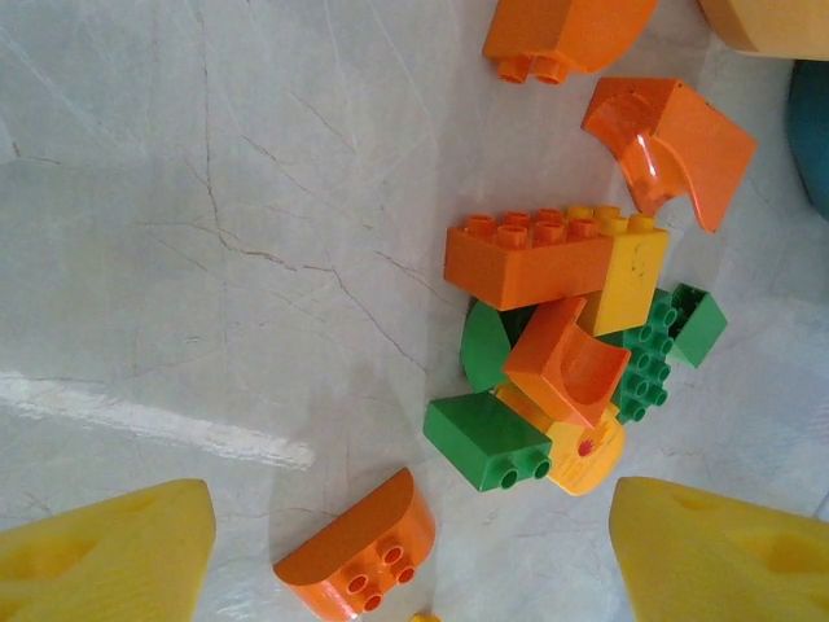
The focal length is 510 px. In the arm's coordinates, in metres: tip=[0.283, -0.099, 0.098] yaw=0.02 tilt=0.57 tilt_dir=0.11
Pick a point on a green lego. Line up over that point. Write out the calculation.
Green lego: pixel (496, 450)
Going straight down, the gripper lands at: (265, 340)
Error right in the picture ≈ 0.064 m
Error up in the picture ≈ -0.044 m
Picture right, in the arm's axes = (cos(yaw), sin(yaw)) = (cos(0.02), sin(0.02)) = (1.000, 0.020)
Picture up, in the arm's axes = (-sin(yaw), cos(yaw)) = (-0.020, 1.000)
Move = error right · picture right + error up · picture up = 0.064 · (1.000, 0.020) + (-0.044) · (-0.020, 1.000) = (0.065, -0.043) m
New position = tip + move = (0.283, -0.099) + (0.065, -0.043) = (0.348, -0.142) m
Distance to move = √(0.065² + (-0.043)²) = 0.078 m
Lined up before the move (within 0.02 m)? 0.078 ≥ 0.02, so no
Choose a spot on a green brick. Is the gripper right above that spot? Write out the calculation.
Green brick: pixel (485, 344)
Going straight down, the gripper lands at: (265, 340)
Error right in the picture ≈ 0.075 m
Error up in the picture ≈ -0.014 m
Picture right, in the arm's axes = (cos(yaw), sin(yaw)) = (cos(0.02), sin(0.02)) = (1.000, 0.020)
Picture up, in the arm's axes = (-sin(yaw), cos(yaw)) = (-0.020, 1.000)
Move = error right · picture right + error up · picture up = 0.075 · (1.000, 0.020) + (-0.014) · (-0.020, 1.000) = (0.075, -0.013) m
New position = tip + move = (0.283, -0.099) + (0.075, -0.013) = (0.358, -0.112) m
Distance to move = √(0.075² + (-0.013)²) = 0.076 m
Lined up (within 0.02 m)? 0.076 ≥ 0.02, so no
